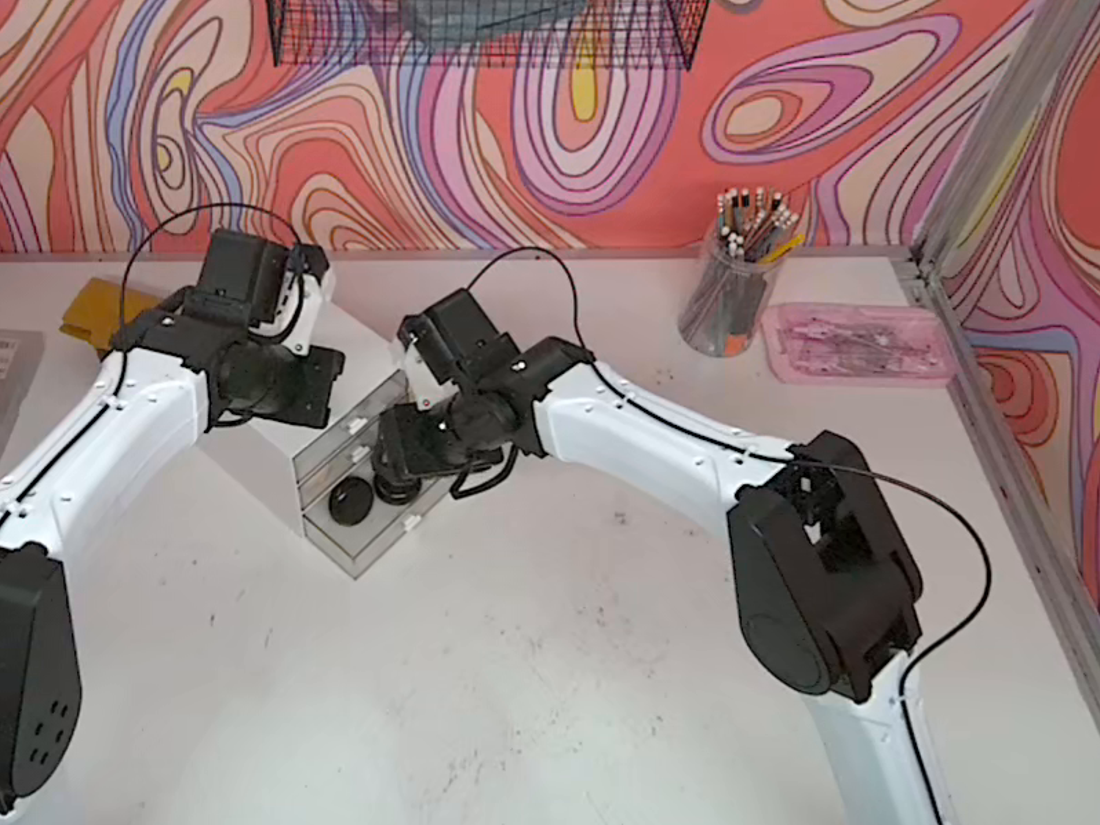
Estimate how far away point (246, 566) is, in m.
0.972
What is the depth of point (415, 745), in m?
0.868
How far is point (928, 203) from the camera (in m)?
1.222
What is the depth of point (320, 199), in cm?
119.7
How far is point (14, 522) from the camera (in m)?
0.502
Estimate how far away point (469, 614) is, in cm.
93.3
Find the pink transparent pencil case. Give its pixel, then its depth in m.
(807, 344), 1.133 m
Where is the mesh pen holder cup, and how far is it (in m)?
(727, 301), 1.084 m
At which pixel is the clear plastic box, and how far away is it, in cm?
(3, 363), 109.0 cm
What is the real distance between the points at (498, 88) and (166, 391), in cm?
63.6
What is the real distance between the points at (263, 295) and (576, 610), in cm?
43.4
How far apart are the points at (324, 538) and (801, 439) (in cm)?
47.8
